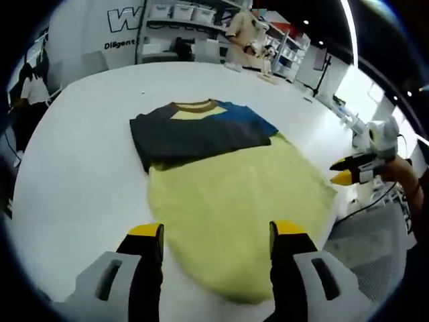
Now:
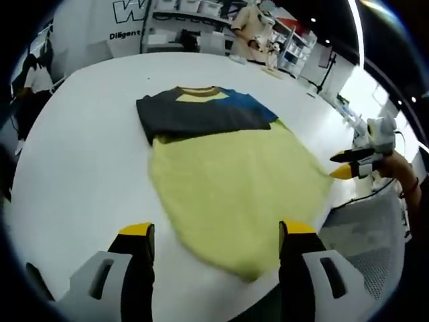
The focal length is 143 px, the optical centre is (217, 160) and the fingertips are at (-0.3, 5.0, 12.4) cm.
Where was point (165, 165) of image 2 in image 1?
[163, 194]
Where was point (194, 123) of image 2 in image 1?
[191, 144]
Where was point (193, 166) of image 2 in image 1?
[192, 194]
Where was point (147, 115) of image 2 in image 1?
[142, 137]
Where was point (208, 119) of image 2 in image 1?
[206, 138]
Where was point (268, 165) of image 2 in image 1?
[270, 185]
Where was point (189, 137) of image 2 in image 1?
[187, 162]
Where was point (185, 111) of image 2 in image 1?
[181, 130]
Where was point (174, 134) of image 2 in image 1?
[171, 160]
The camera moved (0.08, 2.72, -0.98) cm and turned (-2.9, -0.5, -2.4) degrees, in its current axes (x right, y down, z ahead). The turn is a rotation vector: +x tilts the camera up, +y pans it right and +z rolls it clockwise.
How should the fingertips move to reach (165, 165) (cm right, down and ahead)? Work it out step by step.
Same point in image 1: (163, 194)
Lens distortion: too large to triangulate
Estimated depth ~ 19.4 cm
Right of the camera ~ -7.4 cm
Down from the camera ~ 0.6 cm
From the fingertips = (right, down, depth) - fingertips = (-7.4, 0.6, 19.4) - (-0.3, 5.0, 12.4) = (-7.1, -4.4, 7.0) cm
Between the fingers? no
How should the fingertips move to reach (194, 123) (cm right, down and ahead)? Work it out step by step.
Same point in image 1: (191, 144)
Lens distortion: too large to triangulate
Estimated depth ~ 25.8 cm
Right of the camera ~ -4.5 cm
Down from the camera ~ -7.1 cm
From the fingertips = (right, down, depth) - fingertips = (-4.5, -7.1, 25.8) - (-0.3, 5.0, 12.4) = (-4.2, -12.1, 13.4) cm
Between the fingers? no
